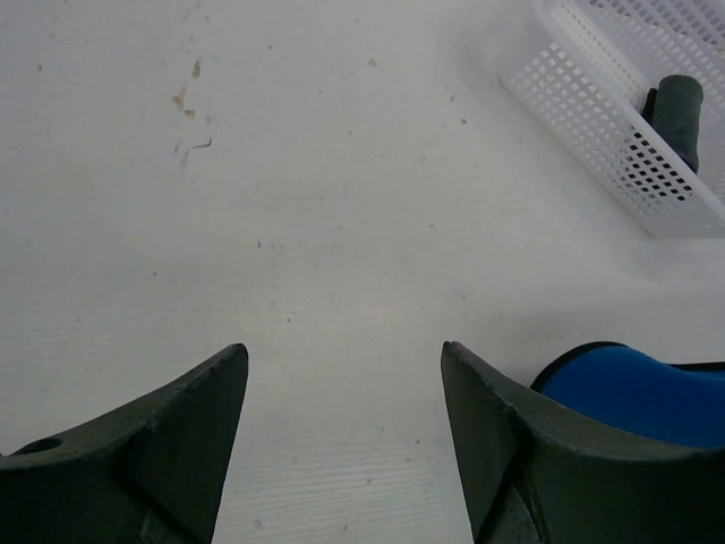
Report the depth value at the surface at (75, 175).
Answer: 30.9 cm
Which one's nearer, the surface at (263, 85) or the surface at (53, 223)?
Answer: the surface at (53, 223)
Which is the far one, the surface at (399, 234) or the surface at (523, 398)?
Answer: the surface at (399, 234)
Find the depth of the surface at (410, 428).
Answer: 36.0 cm
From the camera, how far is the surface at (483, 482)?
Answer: 10.2 cm
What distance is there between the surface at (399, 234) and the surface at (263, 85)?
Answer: 17.3 cm
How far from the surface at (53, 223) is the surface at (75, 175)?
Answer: 3.8 cm
